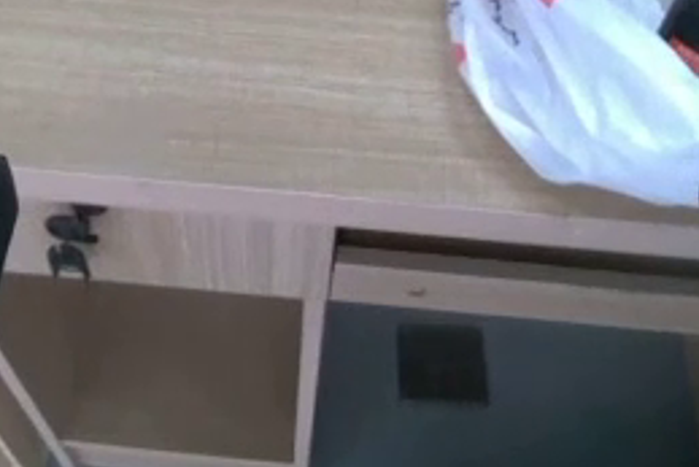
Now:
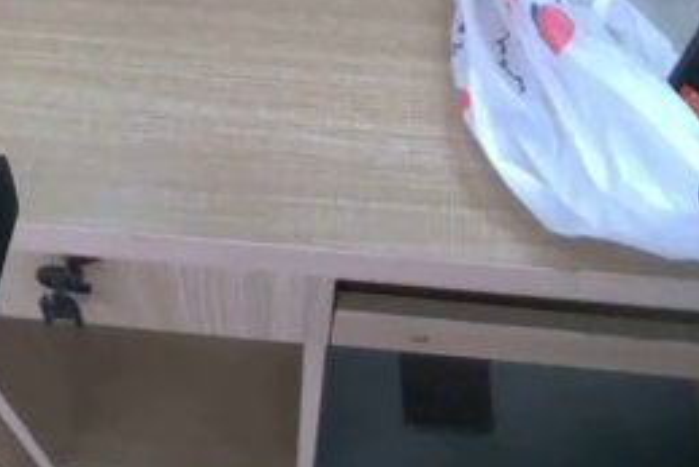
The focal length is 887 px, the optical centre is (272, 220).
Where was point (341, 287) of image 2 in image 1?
[340, 239]
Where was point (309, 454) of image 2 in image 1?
[307, 422]
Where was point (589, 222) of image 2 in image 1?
[580, 168]
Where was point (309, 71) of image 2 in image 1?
[309, 29]
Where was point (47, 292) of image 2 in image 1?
[55, 243]
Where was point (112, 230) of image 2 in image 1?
[119, 177]
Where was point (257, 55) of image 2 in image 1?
[260, 14]
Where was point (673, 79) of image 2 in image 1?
[662, 31]
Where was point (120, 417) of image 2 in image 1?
[121, 389]
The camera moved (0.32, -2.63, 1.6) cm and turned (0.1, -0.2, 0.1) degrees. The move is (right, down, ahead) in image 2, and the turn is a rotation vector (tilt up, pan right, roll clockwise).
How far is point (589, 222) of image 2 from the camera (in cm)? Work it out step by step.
Same point in image 1: (580, 168)
Lens distortion: small
Corrected for the turn = (580, 168) rotated by (-0.1, 0.2, -0.1) degrees = (583, 169)
Shift in y = 169 - 222 = -53 px
Pixels from centre = 169 - 220 = -51 px
Depth = (focal length · move down - pixels from centre · move ahead) / shift = (887 · (-2.63) - (-51) · 1.6) / (-53) = (-2332.81 - (-81.6)) / (-53) = -2251.21 / (-53) = 42.5 cm
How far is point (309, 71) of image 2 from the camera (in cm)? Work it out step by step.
Same point in image 1: (309, 29)
Lens distortion: small
Corrected for the turn = (309, 29) rotated by (-0.1, 0.2, -0.1) degrees = (312, 31)
Shift in y = 31 - 71 = -40 px
Pixels from centre = 31 - 220 = -189 px
Depth = (focal length · move down - pixels from centre · move ahead) / shift = (887 · (-2.63) - (-189) · 1.6) / (-40) = (-2332.81 - (-302.4)) / (-40) = -2030.41 / (-40) = 50.8 cm
